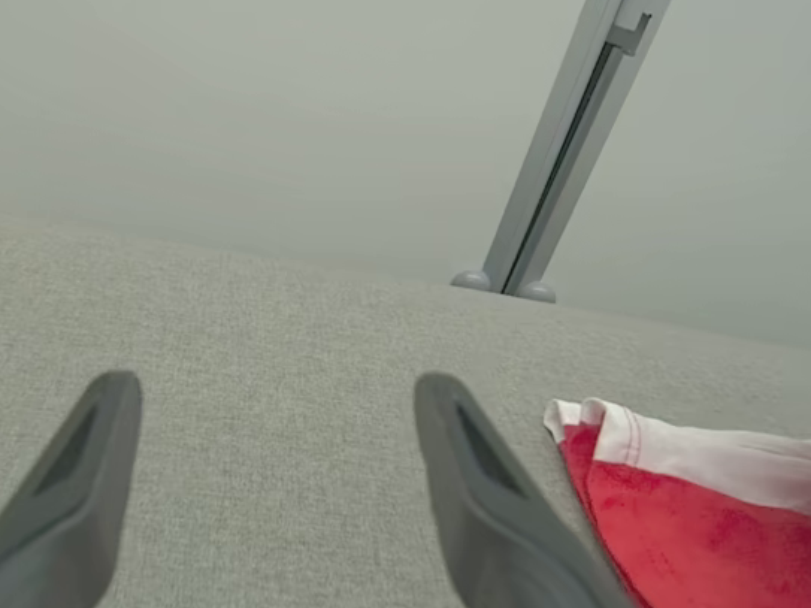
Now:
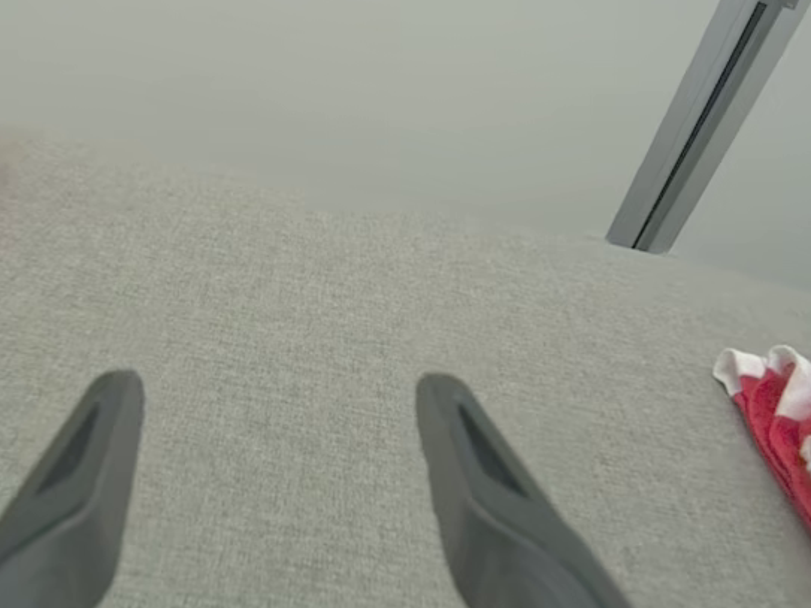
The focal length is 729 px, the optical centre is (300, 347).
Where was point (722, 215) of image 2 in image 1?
[587, 246]
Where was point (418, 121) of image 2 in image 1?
[299, 169]
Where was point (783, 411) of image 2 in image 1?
[599, 456]
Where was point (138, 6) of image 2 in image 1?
[14, 65]
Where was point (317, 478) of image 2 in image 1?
[159, 566]
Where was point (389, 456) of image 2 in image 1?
[230, 536]
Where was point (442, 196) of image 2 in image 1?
[327, 238]
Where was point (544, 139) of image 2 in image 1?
[418, 182]
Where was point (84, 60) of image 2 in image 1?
out of view
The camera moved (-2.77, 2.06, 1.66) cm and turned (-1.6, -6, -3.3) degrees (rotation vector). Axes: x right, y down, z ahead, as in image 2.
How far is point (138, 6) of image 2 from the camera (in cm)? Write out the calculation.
In image 1: (14, 65)
Lens distortion: small
With the camera's turn undone = (14, 65) rotated by (1.6, 6, 3.3) degrees = (113, 38)
Parallax in y = 38 - 6 = 32 px
Pixels from centre = 38 - 347 = -309 px
Depth = (focal length × move down - pixels from centre × move ahead) / parallax = (729 × 2.06 - (-309) × 1.66) / 32 = (1501.74 - (-512.94)) / 32 = 2014.68 / 32 = 63.0 cm
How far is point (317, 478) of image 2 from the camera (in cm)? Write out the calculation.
In image 1: (159, 566)
Lens distortion: small
With the camera's turn undone = (159, 566) rotated by (1.6, 6, 3.3) degrees = (226, 535)
Parallax in x = 226 - 317 = -91 px
Pixels from centre = 226 - 300 = -74 px
Depth = (focal length × move right - pixels from centre × move ahead) / parallax = (729 × (-2.77) - (-74) × 1.66) / (-91) = (-2019.33 - (-122.84)) / (-91) = -1896.49 / (-91) = 20.8 cm
